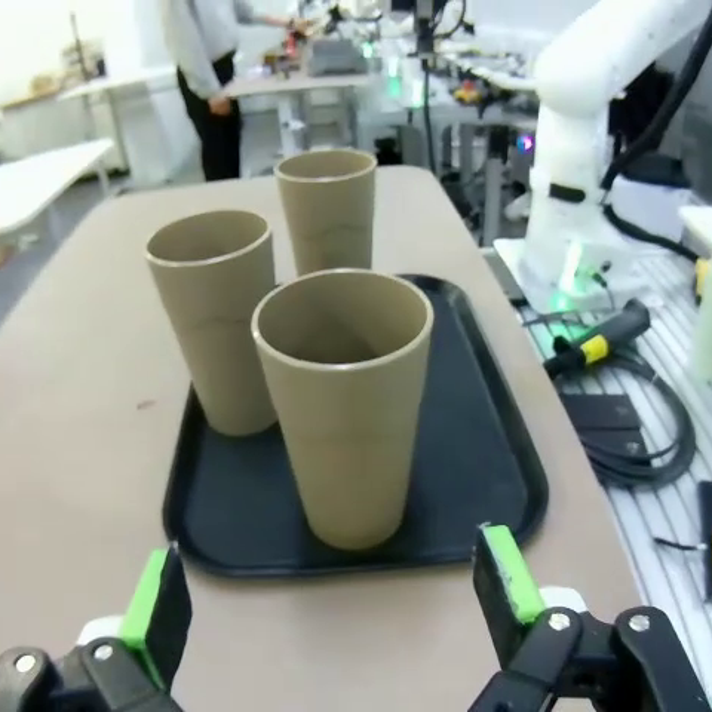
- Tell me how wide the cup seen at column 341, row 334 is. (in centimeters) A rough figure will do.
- ~7 cm
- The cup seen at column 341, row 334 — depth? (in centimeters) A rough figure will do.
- ~31 cm
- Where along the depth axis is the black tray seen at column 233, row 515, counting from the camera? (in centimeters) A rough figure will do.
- ~36 cm
